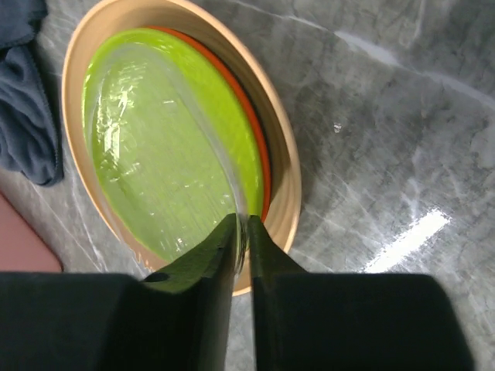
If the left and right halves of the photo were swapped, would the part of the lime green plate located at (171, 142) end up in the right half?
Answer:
yes
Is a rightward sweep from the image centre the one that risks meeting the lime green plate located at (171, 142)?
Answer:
no
